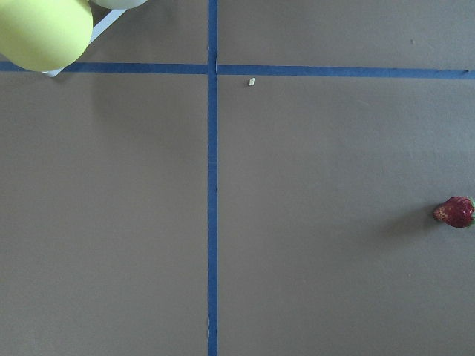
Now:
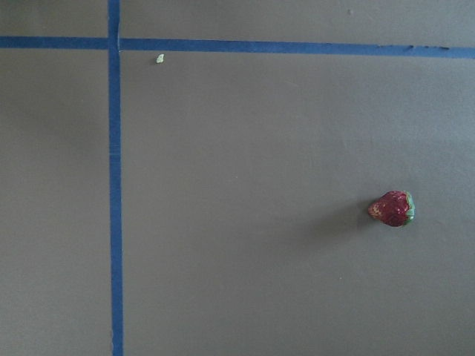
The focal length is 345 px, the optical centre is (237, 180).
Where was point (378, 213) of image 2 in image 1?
[445, 215]
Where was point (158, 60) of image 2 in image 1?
[250, 83]
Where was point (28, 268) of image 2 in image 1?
[134, 263]
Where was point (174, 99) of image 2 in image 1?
[263, 116]
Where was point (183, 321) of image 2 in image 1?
[268, 314]
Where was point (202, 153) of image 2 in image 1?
[286, 163]
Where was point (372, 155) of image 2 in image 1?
[435, 165]
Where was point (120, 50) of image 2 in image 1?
[218, 75]
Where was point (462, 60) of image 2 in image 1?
out of view
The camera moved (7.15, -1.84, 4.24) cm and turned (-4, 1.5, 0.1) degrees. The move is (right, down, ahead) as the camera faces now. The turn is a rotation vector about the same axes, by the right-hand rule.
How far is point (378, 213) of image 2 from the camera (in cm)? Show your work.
Match in image 1: (445, 215)
Lens distortion: small
With the camera's turn undone = (445, 215) rotated by (4, -1.5, -0.1) degrees = (432, 190)
Disparity in x = 432 − 378 = 54 px
Pixels from centre = 432 − 237 = 195 px
Depth = (focal length × move right − pixels from centre × move ahead) / disparity = (345 × 7.15 − 195 × 4.24) / 54 = (2466.75 − 826.8) / 54 = 1639.95 / 54 = 30.4 cm
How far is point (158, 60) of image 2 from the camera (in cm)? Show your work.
Match in image 1: (250, 83)
Lens distortion: small
With the camera's turn undone = (250, 83) rotated by (4, -1.5, -0.1) degrees = (241, 57)
Disparity in x = 241 − 158 = 83 px
Pixels from centre = 241 − 237 = 4 px
Depth = (focal length × move right − pixels from centre × move ahead) / disparity = (345 × 7.15 − 4 × 4.24) / 83 = (2466.75 − 16.96) / 83 = 2449.79 / 83 = 29.5 cm
